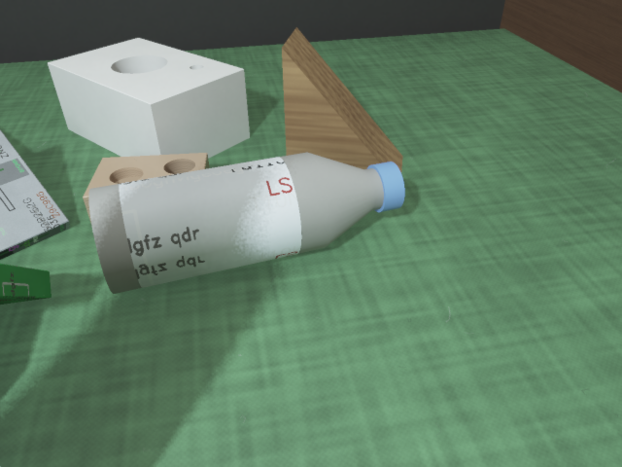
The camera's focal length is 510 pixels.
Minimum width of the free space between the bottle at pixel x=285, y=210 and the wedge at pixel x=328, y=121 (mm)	35 mm
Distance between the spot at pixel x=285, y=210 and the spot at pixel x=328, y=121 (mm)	108 mm
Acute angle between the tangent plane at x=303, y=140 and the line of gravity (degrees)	0 deg
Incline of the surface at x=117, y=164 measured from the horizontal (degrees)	2 deg
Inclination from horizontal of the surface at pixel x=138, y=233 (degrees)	55 deg
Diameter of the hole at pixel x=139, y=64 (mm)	45 mm
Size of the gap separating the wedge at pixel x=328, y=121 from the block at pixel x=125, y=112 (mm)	48 mm
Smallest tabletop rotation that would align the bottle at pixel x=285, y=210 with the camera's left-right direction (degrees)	19 deg
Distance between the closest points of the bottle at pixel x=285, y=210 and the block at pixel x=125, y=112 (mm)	80 mm
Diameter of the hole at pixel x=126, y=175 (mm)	22 mm
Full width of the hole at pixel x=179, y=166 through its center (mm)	21 mm
